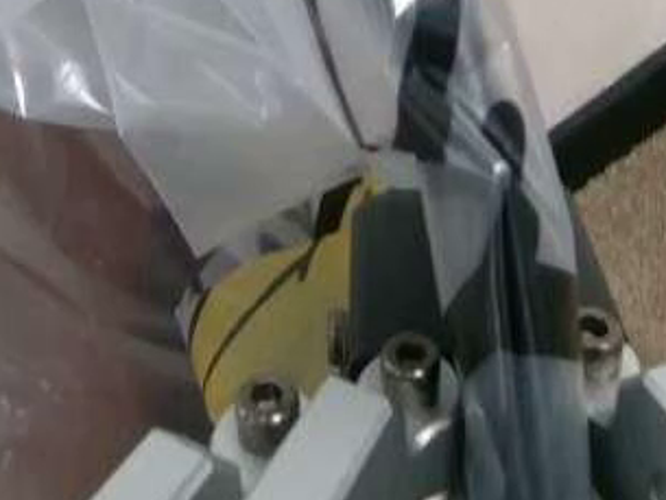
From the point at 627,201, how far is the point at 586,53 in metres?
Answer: 0.087 m
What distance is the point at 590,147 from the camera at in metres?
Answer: 0.489 m
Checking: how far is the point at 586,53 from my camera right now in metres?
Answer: 0.450 m
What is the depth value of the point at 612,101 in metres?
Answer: 0.468 m
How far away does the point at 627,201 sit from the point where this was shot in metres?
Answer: 0.481 m
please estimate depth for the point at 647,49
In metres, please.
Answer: 0.448 m
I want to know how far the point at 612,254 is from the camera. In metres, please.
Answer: 0.477 m
